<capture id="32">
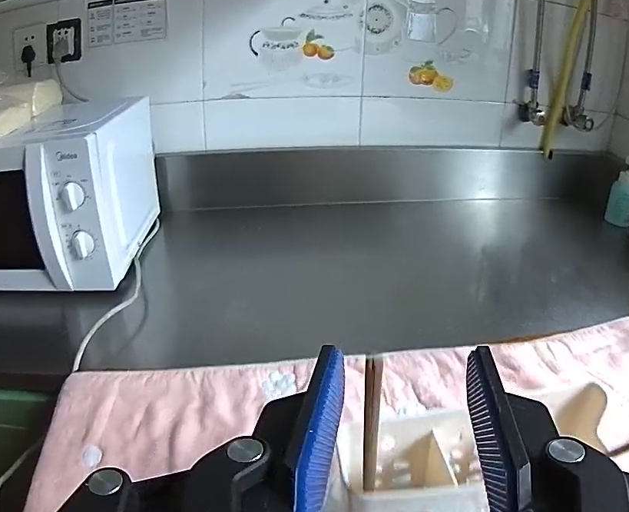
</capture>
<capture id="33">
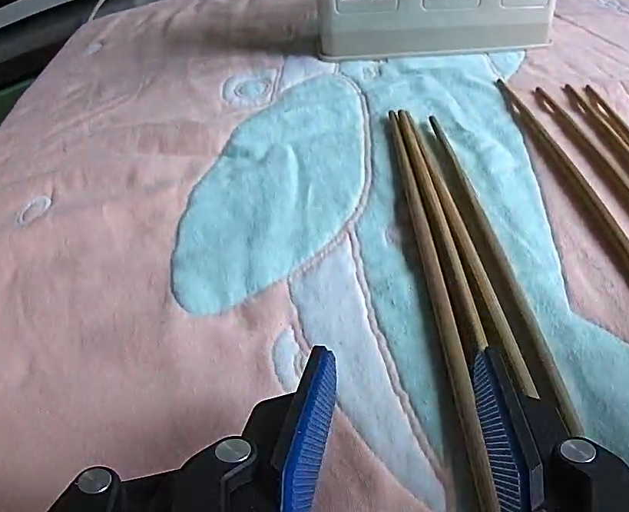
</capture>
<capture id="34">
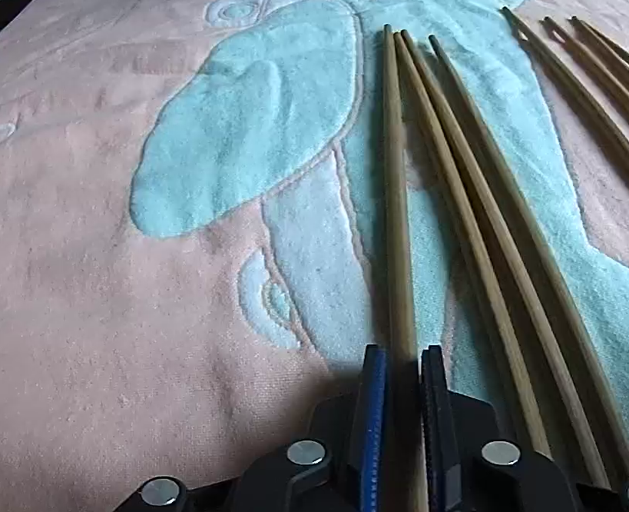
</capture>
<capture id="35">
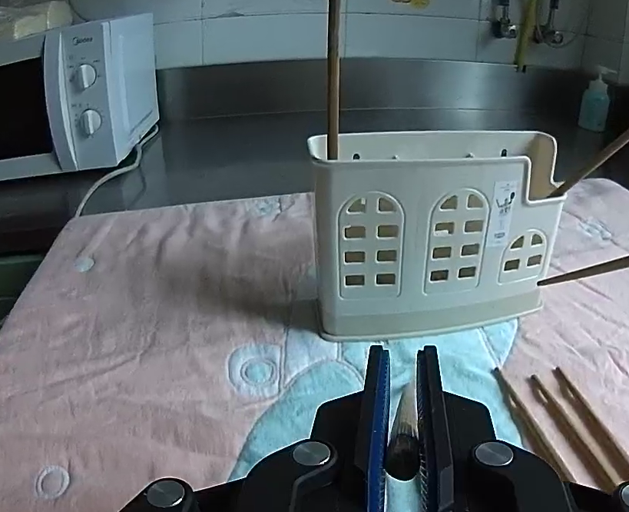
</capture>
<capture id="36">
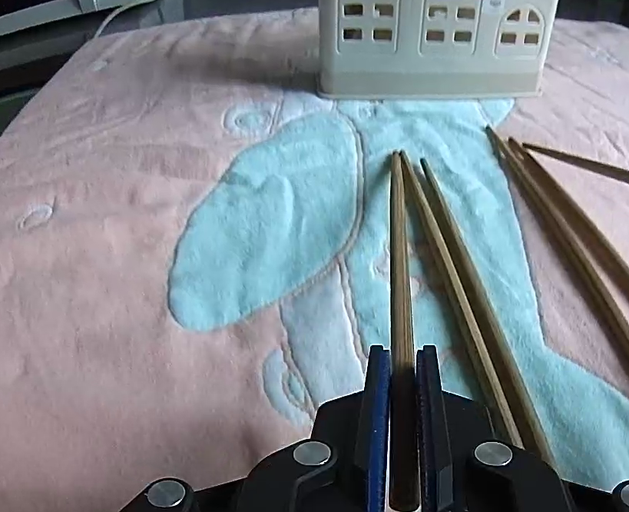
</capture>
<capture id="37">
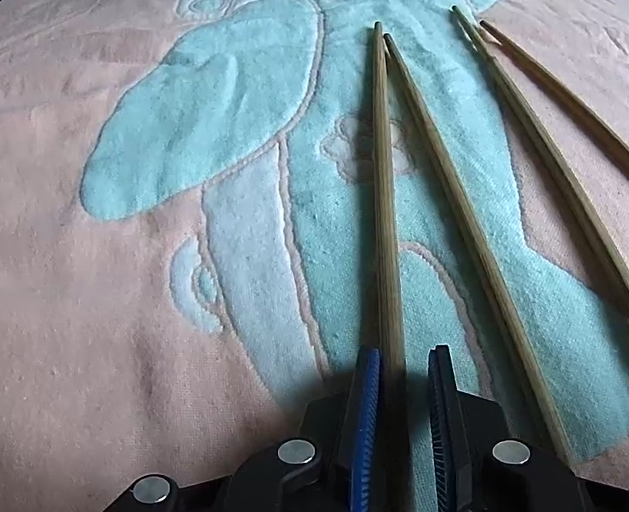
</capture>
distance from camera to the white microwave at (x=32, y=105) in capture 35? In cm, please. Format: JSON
{"result_cm": 66.9}

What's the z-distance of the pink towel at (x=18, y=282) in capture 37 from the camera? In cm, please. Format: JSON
{"result_cm": 15.1}

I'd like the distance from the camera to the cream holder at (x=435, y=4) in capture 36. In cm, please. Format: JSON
{"result_cm": 30.2}

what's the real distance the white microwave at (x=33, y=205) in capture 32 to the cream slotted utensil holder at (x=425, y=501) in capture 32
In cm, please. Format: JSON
{"result_cm": 63.1}

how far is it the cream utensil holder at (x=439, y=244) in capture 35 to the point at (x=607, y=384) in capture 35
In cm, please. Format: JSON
{"result_cm": 16.6}

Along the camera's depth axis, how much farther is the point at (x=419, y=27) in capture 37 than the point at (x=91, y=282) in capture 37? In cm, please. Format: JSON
{"result_cm": 9.8}

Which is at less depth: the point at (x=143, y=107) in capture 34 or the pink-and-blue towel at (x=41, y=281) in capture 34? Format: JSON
{"result": "pink-and-blue towel at (x=41, y=281) in capture 34"}

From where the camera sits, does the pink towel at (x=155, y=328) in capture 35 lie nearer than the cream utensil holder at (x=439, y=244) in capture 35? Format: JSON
{"result": false}

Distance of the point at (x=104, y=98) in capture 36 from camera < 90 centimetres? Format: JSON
{"result": true}

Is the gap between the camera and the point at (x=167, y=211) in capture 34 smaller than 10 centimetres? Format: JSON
{"result": false}

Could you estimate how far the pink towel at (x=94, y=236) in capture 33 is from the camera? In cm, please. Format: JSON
{"result_cm": 23.8}

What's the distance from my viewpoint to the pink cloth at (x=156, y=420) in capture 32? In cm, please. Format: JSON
{"result_cm": 46.7}

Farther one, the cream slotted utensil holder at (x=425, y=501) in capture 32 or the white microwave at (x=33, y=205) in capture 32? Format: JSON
{"result": "white microwave"}

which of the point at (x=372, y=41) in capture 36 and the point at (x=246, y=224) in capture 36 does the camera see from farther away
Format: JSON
{"result": "point at (x=372, y=41) in capture 36"}

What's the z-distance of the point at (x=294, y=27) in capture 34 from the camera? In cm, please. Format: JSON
{"result_cm": 24.8}

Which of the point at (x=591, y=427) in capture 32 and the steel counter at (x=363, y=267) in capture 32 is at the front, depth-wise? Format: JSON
{"result": "point at (x=591, y=427) in capture 32"}

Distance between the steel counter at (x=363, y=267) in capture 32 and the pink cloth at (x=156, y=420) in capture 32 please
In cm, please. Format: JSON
{"result_cm": 43.0}

